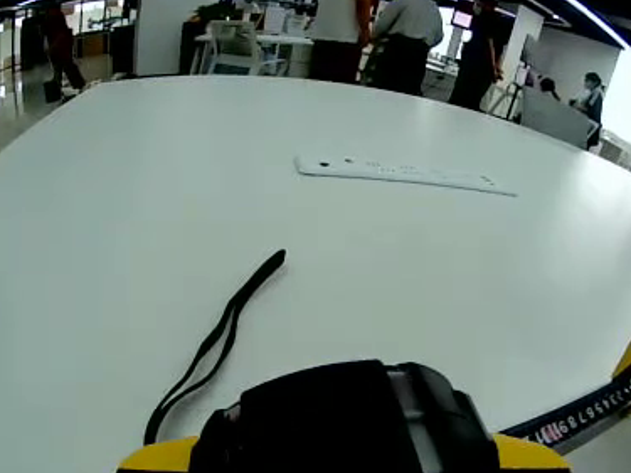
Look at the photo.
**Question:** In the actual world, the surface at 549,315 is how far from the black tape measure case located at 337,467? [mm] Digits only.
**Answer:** 240

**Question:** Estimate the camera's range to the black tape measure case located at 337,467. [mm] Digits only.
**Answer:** 62

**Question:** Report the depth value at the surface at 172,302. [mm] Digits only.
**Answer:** 191

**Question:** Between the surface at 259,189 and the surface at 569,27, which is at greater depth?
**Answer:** surface at 569,27

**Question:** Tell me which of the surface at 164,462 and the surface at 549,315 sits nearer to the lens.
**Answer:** surface at 164,462

